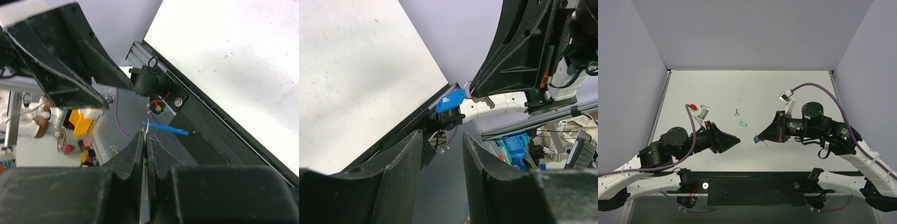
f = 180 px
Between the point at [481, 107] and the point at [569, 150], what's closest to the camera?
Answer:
The point at [481, 107].
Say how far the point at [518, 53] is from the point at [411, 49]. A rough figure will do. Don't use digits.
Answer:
Fifty-seven centimetres.
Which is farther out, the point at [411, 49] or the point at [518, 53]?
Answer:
The point at [411, 49].
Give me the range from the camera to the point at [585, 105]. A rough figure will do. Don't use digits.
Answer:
Sixty-five centimetres.
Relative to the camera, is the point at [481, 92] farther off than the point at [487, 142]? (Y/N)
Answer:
N.
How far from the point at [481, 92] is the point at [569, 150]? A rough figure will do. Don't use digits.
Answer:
Seventy-four centimetres.
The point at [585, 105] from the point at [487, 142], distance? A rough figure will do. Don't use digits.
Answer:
Forty-three centimetres.
